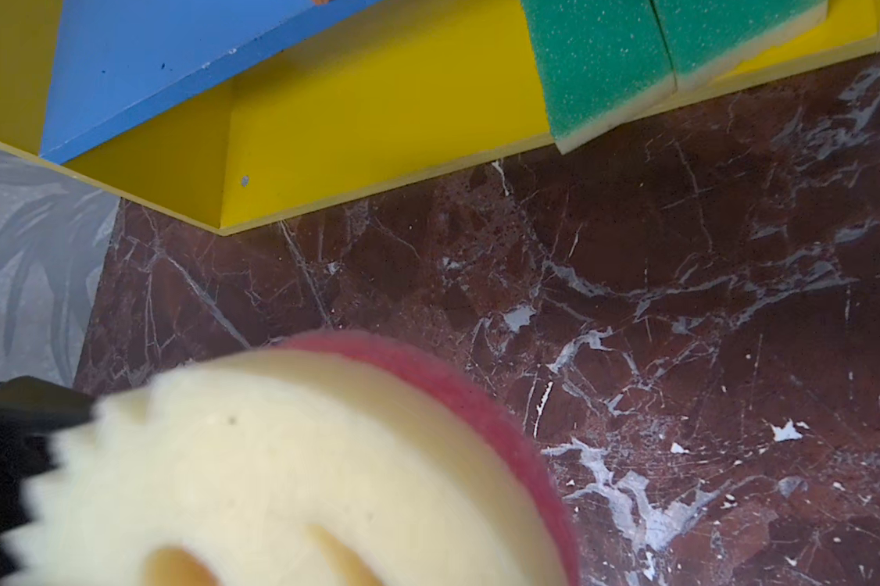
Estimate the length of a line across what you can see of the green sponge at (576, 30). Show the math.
Real span ≈ 6.7 cm
Edge pixels: (532, 44), (651, 7)
Span in the image = √((651 − 532)² + (44 − 7)²) = 125 px
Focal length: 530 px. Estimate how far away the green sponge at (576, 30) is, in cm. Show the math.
Distance = focal length × real span ÷ span in the image = 530 × 6.7 ÷ 125 = 28.4 cm
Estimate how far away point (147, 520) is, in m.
0.083
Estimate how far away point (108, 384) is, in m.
0.564
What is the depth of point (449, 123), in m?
0.360
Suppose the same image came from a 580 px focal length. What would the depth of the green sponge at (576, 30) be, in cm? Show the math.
Distance = focal length × real span ÷ span in the image = 580 × 6.7 ÷ 125 = 31.1 cm
